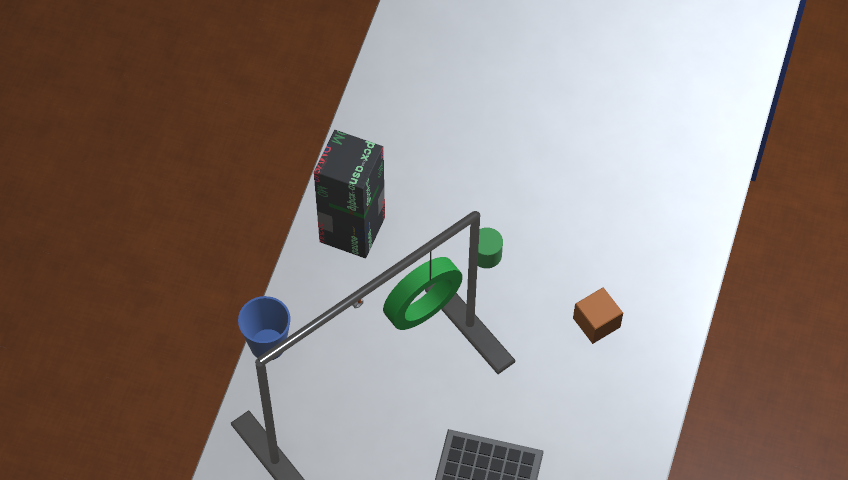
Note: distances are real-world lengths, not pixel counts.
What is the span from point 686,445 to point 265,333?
3.487 feet

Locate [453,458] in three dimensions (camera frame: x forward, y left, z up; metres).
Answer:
(2.768, -0.039, -0.287)

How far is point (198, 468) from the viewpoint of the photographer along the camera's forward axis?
2778mm

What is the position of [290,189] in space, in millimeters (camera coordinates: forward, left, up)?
(3900, 247, 93)

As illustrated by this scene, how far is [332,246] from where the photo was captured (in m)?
2.935

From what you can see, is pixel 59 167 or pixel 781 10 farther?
pixel 59 167

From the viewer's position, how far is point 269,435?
8.810 ft

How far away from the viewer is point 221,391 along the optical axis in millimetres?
3705

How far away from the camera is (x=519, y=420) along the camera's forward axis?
281.3 cm

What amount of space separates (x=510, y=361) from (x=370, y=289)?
1.181 ft

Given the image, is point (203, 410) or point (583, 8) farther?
point (203, 410)

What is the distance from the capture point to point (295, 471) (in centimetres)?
276.4

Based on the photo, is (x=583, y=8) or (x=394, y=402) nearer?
(x=394, y=402)

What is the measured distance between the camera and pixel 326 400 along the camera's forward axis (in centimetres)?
282.6

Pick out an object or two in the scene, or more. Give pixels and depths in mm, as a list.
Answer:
- block [597, 315]: 2835 mm

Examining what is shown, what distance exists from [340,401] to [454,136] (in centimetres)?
44.4

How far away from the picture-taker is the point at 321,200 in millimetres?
2829

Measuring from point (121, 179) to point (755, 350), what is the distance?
47.33 inches
